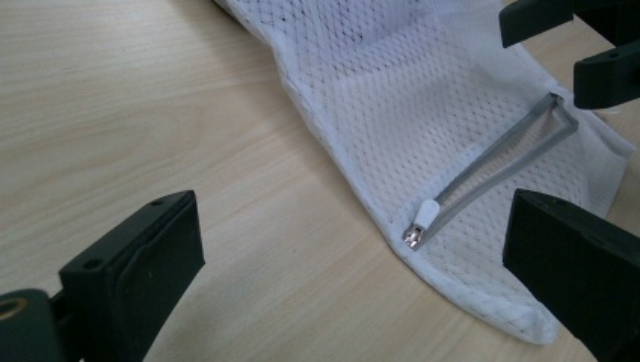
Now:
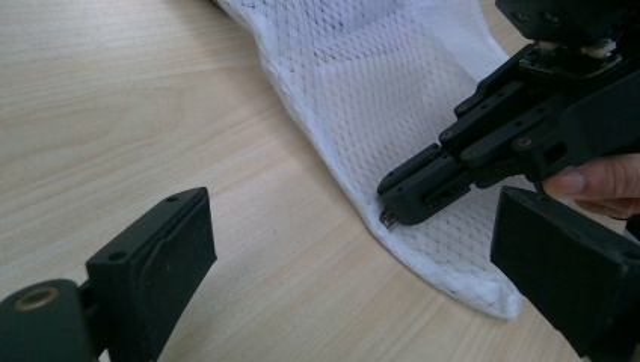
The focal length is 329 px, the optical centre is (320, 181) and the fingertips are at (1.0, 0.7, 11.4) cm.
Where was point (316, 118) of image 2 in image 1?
[337, 134]
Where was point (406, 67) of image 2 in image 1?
[429, 77]
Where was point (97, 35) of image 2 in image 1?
[122, 56]
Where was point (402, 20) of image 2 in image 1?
[424, 29]
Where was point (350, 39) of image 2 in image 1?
[371, 51]
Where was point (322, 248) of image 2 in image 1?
[343, 267]
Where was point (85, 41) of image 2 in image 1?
[111, 62]
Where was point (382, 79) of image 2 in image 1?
[404, 90]
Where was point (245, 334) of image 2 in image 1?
[265, 357]
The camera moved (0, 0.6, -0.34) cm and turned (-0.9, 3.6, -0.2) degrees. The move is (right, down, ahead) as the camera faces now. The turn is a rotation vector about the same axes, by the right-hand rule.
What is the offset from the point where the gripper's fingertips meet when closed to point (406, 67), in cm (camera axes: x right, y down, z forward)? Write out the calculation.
Match in image 1: (429, 77)
Lens distortion: small
Corrected for the turn = (429, 77) rotated by (0.9, -3.6, 0.2) degrees = (407, 74)
Parallax in y = 74 - 67 = 7 px, too small to triangulate
Estimated depth ≈ 24.8 cm
Right of the camera ≈ 6.6 cm
Down from the camera ≈ -8.7 cm
From the fingertips = (right, down, depth) - fingertips = (6.6, -8.7, 24.8) - (1.0, 0.7, 11.4) = (5.6, -9.4, 13.4) cm
Would closing now pinch that exact spot? no
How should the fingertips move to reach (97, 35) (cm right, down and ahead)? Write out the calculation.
Match in image 1: (122, 56)
Lens distortion: small
Corrected for the turn = (122, 56) rotated by (0.9, -3.6, 0.2) degrees = (92, 44)
Parallax in y = 44 - 35 = 9 px, too small to triangulate
Estimated depth ≈ 17.1 cm
Right of the camera ≈ -11.7 cm
Down from the camera ≈ -7.7 cm
From the fingertips = (right, down, depth) - fingertips = (-11.7, -7.7, 17.1) - (1.0, 0.7, 11.4) = (-12.7, -8.4, 5.7) cm
Would closing now pinch that exact spot? no
